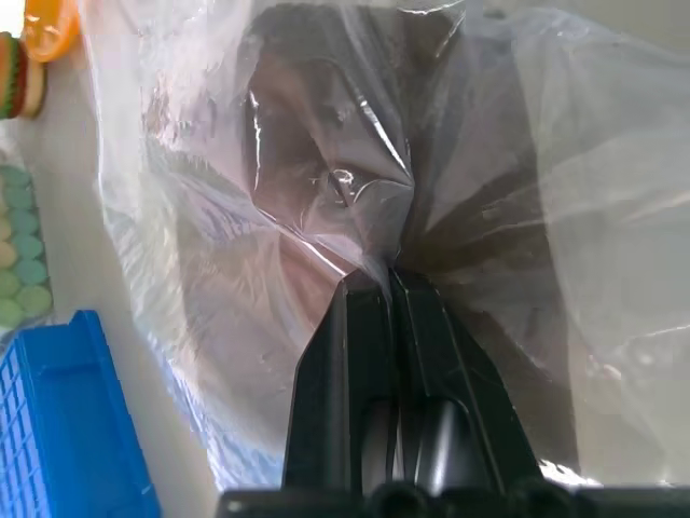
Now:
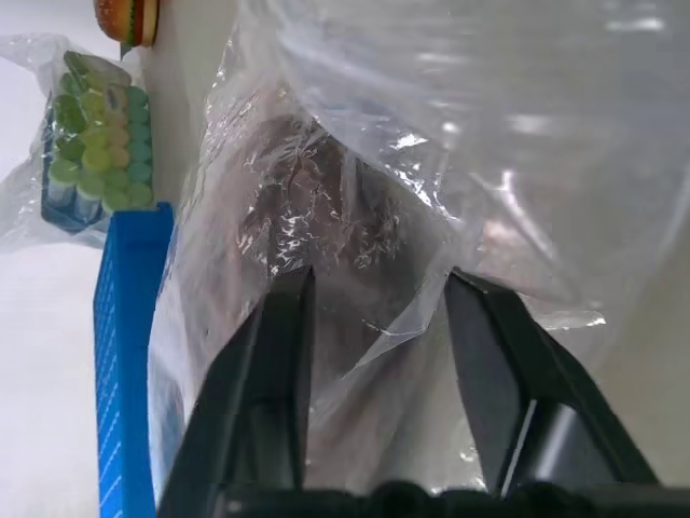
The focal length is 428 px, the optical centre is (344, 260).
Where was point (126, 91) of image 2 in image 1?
[2, 171]
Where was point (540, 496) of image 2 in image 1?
on the gripper
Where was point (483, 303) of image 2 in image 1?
on the gripper
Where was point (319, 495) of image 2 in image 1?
on the gripper
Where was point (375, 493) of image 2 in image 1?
on the gripper
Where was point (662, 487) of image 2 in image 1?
on the gripper
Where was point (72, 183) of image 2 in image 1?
out of view
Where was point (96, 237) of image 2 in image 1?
out of view
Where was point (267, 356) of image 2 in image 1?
on the gripper
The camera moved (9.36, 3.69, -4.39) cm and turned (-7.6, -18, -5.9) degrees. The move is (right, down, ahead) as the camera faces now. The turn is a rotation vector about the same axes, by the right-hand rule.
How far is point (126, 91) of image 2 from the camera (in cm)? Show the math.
In image 1: (2, 171)
Lens distortion: small
Corrected for the turn = (2, 171) rotated by (7.6, 18, 5.9) degrees = (186, 106)
Parallax in x = 186 - 126 = 60 px
Pixels from centre = 186 - 344 = -158 px
Depth = (focal length * move right - pixels from centre * move ahead) / parallax = (428 * 9.36 - (-158) * (-4.39)) / 60 = (4006.08 - 693.62) / 60 = 3312.46 / 60 = 55.2 cm
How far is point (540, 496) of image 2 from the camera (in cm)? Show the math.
In image 1: it moves with the camera, so can't triangulate
Depth: about 5.6 cm
